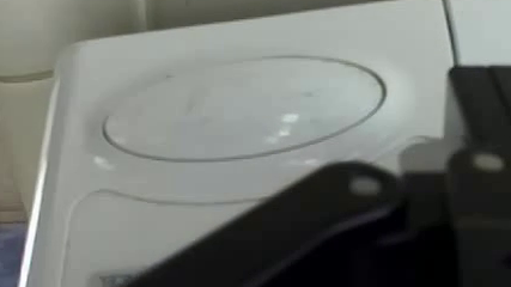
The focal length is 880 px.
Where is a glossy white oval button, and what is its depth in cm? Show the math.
Location: (248, 109)
Edge pixels: (104, 127), (384, 92)
Span in the image = √((384 − 104)² + (127 − 92)²) = 282 px
Physical span ≈ 6.4 cm
Depth = focal length × physical span / span in the image = 880 × 6.4 / 282 = 20.0 cm
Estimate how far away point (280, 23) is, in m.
0.21
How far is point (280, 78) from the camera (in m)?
0.20
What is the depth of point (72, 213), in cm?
18.8
